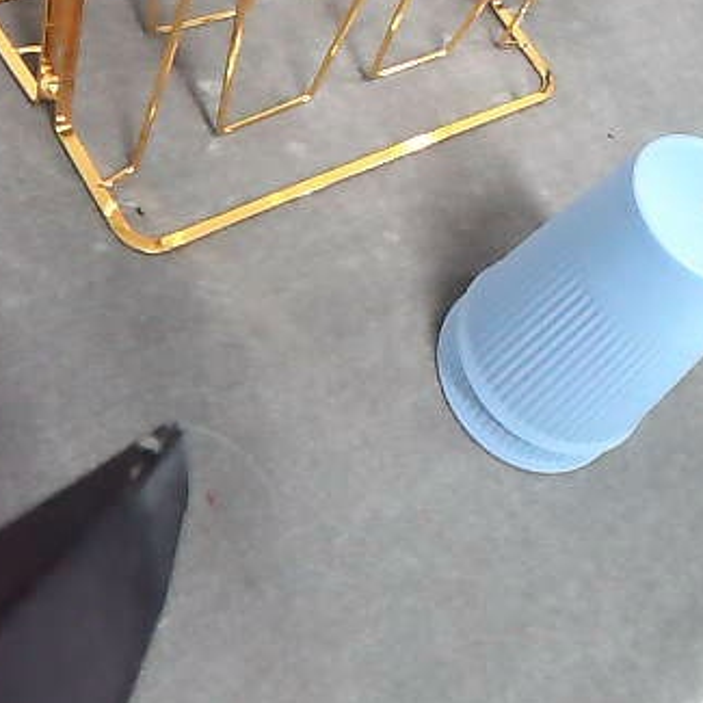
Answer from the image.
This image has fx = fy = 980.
the blue ribbed cup at (x=569, y=336) lateral offset from jaws ... Right: 3.2 cm.
